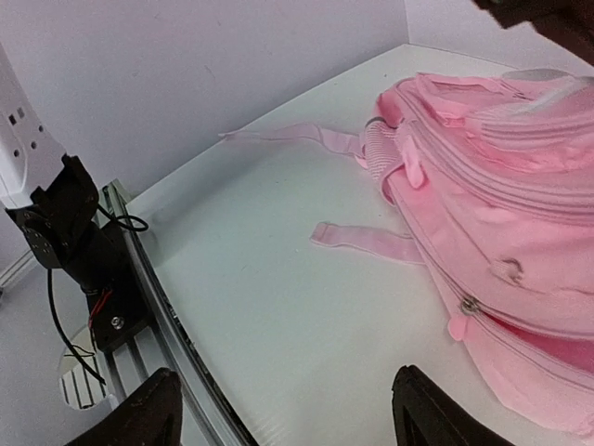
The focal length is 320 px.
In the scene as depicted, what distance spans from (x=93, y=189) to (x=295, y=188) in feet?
0.74

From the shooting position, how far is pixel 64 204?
0.785ft

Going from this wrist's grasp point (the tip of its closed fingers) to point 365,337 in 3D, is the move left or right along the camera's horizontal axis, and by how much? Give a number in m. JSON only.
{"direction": "right", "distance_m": 0.056}

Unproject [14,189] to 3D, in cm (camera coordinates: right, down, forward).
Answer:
(-22.9, -2.9, 19.6)

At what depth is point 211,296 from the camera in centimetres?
29.9

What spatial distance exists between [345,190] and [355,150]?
0.237 ft

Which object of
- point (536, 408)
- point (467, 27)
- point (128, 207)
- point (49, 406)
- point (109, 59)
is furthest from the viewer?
point (467, 27)

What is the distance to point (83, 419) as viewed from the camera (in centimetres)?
21.3

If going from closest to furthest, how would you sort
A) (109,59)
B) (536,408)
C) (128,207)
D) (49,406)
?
1. (536,408)
2. (49,406)
3. (109,59)
4. (128,207)

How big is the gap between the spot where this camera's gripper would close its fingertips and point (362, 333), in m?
0.16

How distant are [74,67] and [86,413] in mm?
435

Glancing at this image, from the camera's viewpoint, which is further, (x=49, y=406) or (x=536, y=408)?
(x=49, y=406)

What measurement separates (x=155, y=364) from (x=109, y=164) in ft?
1.12

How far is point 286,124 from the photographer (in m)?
0.50

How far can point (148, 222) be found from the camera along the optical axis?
0.41m

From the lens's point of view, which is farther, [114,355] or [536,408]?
[114,355]

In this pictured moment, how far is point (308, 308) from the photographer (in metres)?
0.26

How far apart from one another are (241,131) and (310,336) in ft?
1.26

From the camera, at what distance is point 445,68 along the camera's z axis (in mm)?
514

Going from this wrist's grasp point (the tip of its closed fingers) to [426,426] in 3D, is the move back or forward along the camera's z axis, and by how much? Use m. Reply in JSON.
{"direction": "back", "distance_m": 0.023}

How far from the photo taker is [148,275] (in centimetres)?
33.3

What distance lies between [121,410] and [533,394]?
0.24 meters

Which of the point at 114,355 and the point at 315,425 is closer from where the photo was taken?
the point at 315,425

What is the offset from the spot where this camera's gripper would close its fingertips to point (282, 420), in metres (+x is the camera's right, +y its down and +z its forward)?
(-0.008, 0.092, 0.109)

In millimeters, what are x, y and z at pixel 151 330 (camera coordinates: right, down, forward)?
(-132, 102, 275)

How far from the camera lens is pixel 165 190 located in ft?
1.50

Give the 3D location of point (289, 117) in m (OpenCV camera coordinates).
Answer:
(-0.002, -0.175, 0.509)
